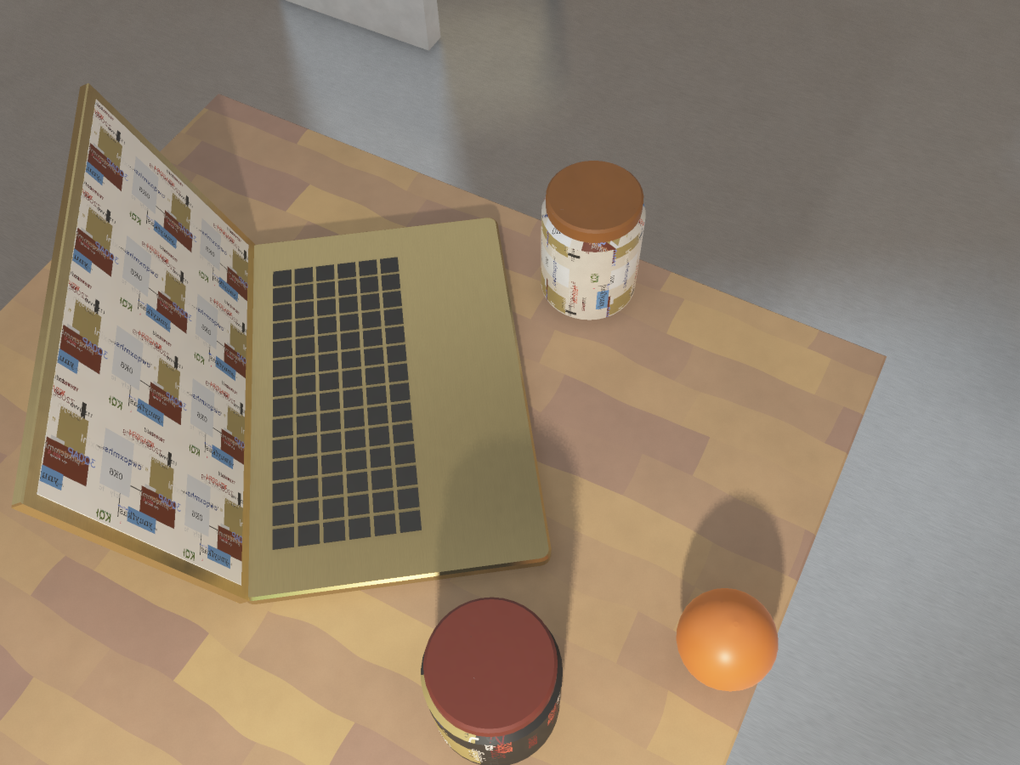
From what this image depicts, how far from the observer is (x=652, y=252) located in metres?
1.719

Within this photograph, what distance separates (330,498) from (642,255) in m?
1.128

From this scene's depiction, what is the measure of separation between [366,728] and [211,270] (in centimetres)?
37.8

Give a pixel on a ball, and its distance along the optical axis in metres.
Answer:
(727, 639), 0.589 metres

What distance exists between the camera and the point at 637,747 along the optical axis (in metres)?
0.617

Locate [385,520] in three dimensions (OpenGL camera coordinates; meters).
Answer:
(-0.093, -0.104, -0.693)

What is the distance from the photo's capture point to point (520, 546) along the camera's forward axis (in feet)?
2.233

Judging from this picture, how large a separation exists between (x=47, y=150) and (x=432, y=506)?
5.238 ft

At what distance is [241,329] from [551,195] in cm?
28.0

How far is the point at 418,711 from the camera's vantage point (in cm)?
63.3

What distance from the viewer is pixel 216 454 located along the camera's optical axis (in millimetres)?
681

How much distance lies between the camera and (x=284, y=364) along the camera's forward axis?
30.25 inches

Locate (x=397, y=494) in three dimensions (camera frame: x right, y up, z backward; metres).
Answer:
(-0.086, -0.085, -0.705)

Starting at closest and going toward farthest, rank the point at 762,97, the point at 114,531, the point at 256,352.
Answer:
1. the point at 114,531
2. the point at 256,352
3. the point at 762,97

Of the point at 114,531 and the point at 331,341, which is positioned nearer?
the point at 114,531

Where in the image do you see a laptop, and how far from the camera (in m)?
(273, 391), 0.755 m

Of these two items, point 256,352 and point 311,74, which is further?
point 311,74

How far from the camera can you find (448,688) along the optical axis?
0.542 metres

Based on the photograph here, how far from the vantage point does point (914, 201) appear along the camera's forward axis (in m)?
1.768
